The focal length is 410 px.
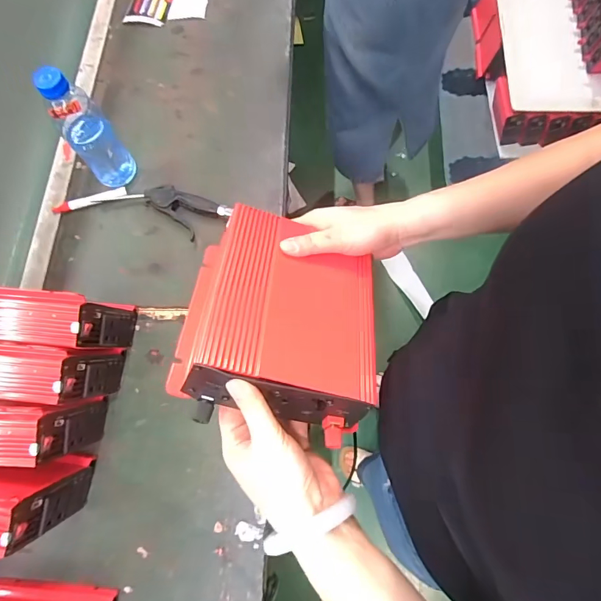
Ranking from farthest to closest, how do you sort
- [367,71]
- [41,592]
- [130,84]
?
[367,71]
[130,84]
[41,592]

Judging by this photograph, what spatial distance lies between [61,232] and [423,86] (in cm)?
90.7

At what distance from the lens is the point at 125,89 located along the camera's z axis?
782 mm

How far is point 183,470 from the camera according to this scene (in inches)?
22.54

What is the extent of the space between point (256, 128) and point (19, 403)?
0.57 m

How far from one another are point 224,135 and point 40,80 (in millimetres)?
293

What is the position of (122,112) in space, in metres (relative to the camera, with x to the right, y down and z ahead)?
(-0.329, -0.347, 0.759)

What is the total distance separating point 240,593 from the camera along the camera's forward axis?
1.725 feet

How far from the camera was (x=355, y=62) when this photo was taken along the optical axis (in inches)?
37.79

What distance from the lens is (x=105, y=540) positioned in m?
0.55

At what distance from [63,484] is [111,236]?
379 mm

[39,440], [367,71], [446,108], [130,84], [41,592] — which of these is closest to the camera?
[39,440]

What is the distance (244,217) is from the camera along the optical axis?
0.38 metres

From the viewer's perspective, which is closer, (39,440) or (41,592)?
(39,440)

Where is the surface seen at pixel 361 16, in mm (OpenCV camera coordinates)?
(124, -583, 843)

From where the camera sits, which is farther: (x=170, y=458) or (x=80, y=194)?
(x=80, y=194)

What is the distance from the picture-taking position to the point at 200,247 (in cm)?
68.5

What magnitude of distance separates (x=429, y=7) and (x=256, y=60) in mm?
375

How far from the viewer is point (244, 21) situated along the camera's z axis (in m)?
0.83

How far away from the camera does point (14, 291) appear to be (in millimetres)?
501

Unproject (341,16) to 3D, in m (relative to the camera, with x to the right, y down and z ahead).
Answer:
(0.085, -0.587, 0.852)

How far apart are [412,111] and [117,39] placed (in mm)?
727
